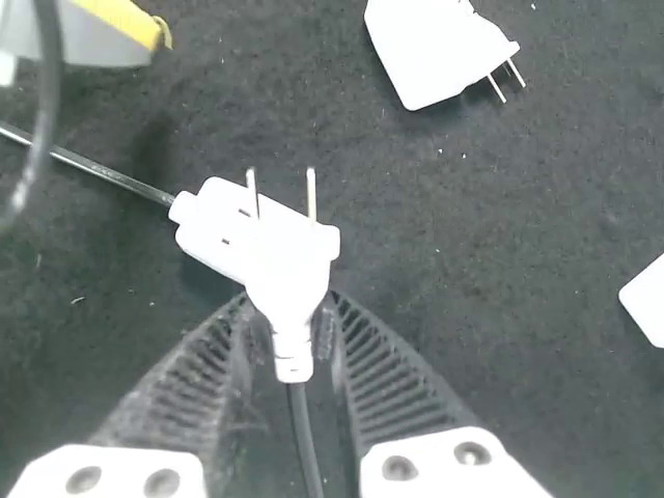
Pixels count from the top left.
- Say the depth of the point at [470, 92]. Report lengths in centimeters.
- Around 19.8 cm
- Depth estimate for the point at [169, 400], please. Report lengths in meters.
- Around 0.086 m
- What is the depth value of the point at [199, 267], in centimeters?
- Around 17.3 cm
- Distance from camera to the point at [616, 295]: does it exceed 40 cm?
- No
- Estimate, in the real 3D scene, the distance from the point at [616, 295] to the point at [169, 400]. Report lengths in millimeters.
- Around 180 mm
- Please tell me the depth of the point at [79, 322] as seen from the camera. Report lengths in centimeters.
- Around 16.4 cm
